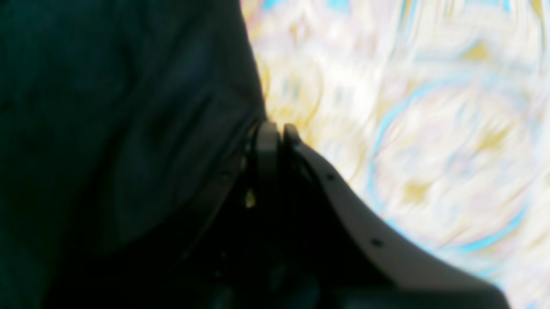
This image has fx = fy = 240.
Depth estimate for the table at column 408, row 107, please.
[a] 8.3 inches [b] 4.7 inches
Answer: [b] 4.7 inches
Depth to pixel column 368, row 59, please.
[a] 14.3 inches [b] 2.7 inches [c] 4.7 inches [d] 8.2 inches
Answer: [c] 4.7 inches
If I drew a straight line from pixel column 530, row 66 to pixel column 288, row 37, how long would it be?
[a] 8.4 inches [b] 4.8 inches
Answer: [b] 4.8 inches
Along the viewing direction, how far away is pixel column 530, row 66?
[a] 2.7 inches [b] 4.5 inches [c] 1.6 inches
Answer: [b] 4.5 inches
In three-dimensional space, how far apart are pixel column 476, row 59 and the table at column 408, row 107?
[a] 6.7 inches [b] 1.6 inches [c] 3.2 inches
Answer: [b] 1.6 inches
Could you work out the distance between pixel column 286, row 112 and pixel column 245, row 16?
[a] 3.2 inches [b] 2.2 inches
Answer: [b] 2.2 inches
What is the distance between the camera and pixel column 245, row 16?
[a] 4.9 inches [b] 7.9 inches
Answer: [a] 4.9 inches
